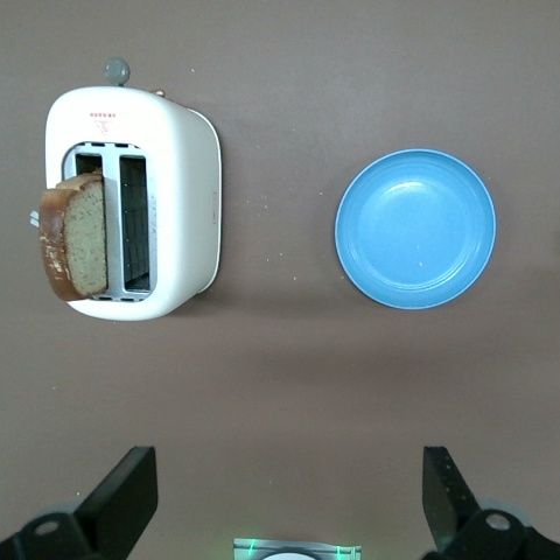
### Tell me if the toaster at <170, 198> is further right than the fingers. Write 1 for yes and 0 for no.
0

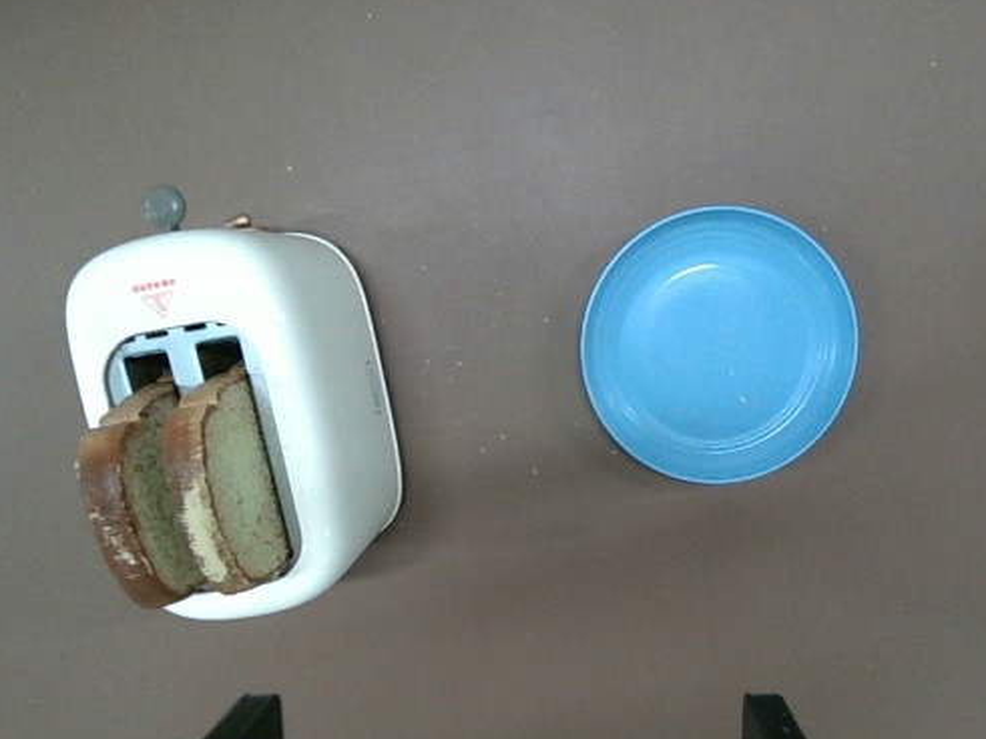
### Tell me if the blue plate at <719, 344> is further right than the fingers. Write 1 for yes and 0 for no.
1

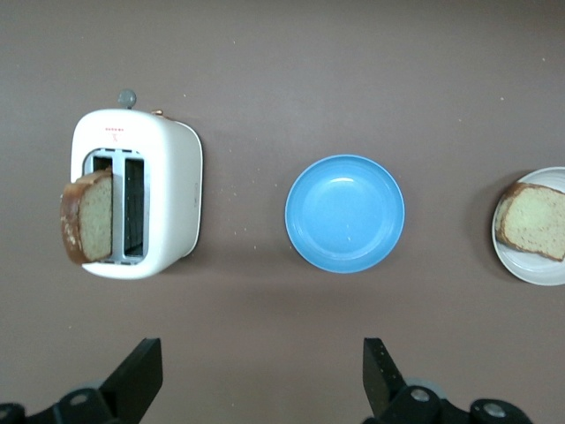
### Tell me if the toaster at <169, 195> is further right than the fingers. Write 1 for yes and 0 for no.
0

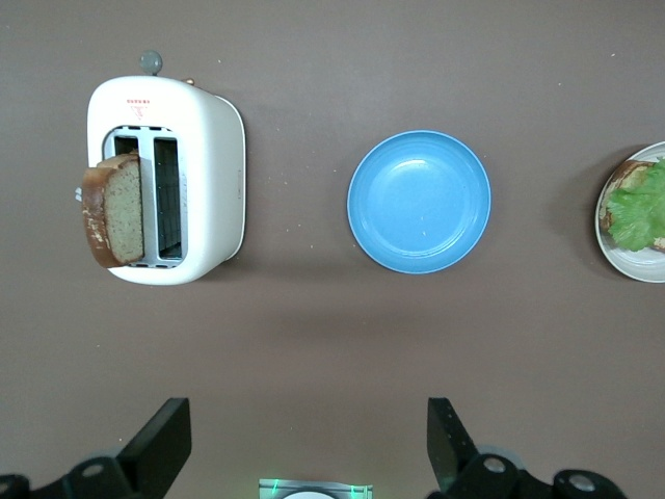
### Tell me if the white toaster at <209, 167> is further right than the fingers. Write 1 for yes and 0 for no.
0

